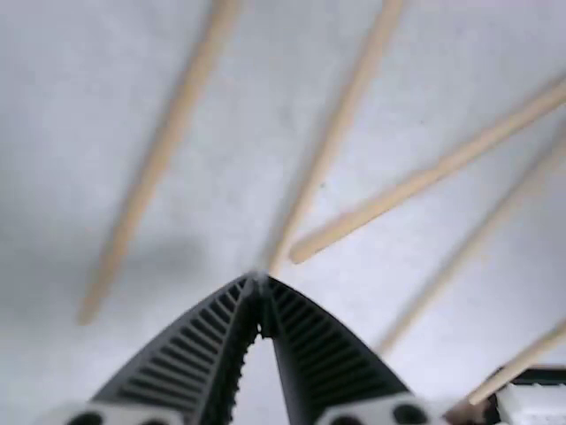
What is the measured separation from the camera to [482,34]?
0.399 feet

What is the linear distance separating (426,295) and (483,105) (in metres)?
0.08

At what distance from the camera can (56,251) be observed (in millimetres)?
150

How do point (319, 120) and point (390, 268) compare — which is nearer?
point (319, 120)

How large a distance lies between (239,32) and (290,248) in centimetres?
8.0

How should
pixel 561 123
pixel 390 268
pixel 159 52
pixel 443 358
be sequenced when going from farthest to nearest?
pixel 443 358 → pixel 390 268 → pixel 561 123 → pixel 159 52

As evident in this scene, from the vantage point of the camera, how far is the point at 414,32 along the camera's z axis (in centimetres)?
11.9

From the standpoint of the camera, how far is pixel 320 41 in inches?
4.64

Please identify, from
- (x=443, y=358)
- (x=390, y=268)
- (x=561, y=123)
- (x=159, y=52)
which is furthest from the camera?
(x=443, y=358)

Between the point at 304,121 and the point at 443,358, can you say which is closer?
the point at 304,121

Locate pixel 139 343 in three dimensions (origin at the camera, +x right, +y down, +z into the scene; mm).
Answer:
(-63, 57, 177)

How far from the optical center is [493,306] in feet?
0.60

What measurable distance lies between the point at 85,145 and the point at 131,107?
2.1 cm

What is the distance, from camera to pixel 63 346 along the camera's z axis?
0.17m

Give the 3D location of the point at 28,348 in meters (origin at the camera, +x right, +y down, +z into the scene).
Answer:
(-0.111, 0.059, 0.175)

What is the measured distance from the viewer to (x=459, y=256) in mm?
165

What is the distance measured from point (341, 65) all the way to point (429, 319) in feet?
0.40

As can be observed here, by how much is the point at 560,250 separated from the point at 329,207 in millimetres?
103

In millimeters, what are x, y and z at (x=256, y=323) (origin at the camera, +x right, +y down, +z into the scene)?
(-8, 34, 123)

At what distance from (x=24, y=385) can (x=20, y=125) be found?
130 millimetres

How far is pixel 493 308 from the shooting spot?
0.598 ft

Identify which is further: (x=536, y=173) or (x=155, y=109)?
(x=536, y=173)

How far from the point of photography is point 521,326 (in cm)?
18.9
